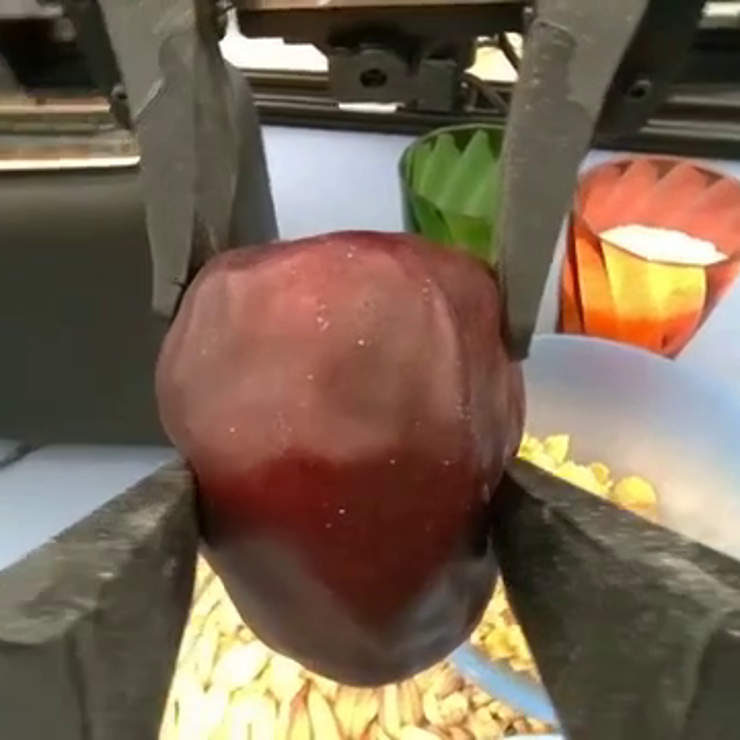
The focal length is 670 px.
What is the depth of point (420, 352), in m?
0.083
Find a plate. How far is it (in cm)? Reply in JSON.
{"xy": [652, 418], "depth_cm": 30.7}
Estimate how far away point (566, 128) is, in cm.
10.1
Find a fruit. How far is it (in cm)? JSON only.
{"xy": [342, 379], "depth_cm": 8.3}
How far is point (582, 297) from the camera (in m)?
0.338
